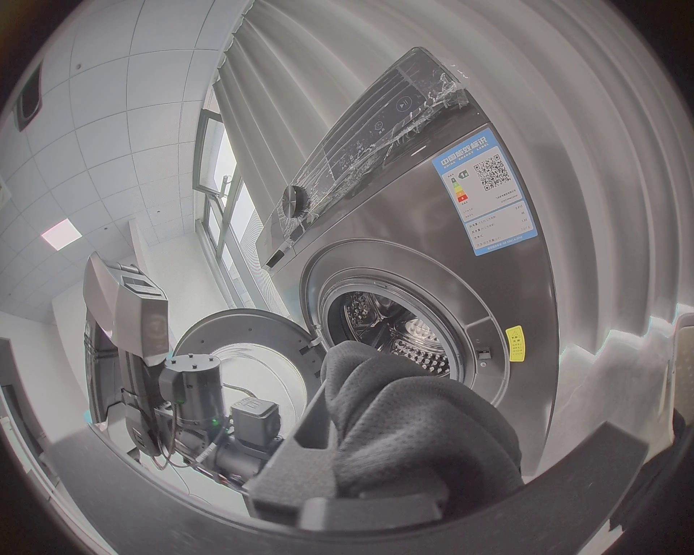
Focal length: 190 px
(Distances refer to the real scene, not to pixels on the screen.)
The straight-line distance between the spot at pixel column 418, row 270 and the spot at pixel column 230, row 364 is 46.4 cm.
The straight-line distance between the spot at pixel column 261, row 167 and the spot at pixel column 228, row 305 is 321.0 cm.
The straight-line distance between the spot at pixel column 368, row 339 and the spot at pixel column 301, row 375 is 24.3 cm.
